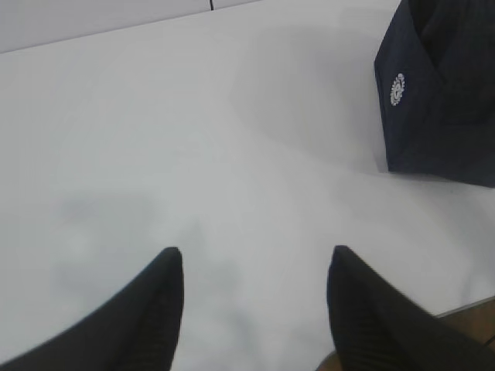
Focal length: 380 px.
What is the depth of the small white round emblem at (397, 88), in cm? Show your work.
Actual span: about 3.6 cm
Endpoints: (392, 105), (402, 74)
Span in the image = sqrt((402 - 392)^2 + (105 - 74)^2) = 33 px
Depth = focal length * actual span / span in the image = 380 * 3.6 / 33 = 41.5 cm
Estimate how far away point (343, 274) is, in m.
0.100
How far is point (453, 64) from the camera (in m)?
0.330
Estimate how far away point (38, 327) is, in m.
0.376
